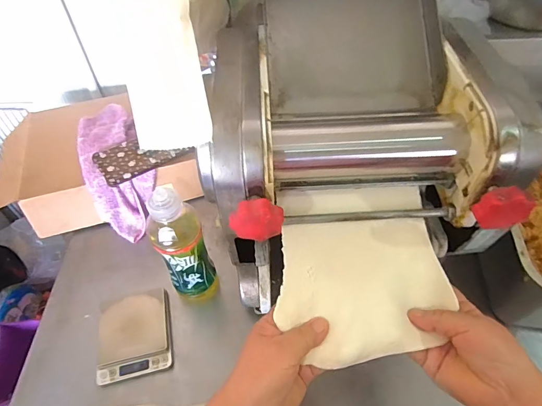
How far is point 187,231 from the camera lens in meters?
0.475

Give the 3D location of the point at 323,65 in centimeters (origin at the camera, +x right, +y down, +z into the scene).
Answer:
(6.0, -15.5, 41.5)

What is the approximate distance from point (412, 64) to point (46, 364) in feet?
2.092

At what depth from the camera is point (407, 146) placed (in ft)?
1.171

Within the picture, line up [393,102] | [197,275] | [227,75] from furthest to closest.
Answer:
[197,275], [393,102], [227,75]

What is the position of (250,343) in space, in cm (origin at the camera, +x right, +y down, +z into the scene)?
(-1.8, 12.5, 32.8)

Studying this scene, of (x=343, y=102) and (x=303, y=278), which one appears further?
(x=343, y=102)

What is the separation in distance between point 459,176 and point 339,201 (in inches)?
4.69

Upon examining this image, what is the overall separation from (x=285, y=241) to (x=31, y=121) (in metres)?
0.643

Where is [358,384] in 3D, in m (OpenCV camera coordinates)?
(0.182, 0.378, 0.766)

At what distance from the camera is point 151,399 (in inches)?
20.06

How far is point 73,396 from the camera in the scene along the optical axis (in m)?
0.513

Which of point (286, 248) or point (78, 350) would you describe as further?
point (78, 350)

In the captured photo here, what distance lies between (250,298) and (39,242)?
65.7cm

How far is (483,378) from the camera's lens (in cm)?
29.8

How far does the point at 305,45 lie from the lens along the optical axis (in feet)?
1.369

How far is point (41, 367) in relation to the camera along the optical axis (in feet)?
1.767

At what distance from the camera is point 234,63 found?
362mm

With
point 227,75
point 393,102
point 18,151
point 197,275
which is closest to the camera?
point 227,75

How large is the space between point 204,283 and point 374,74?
1.241 feet

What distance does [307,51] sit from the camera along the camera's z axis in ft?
1.364

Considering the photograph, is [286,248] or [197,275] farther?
[197,275]

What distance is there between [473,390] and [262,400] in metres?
0.175
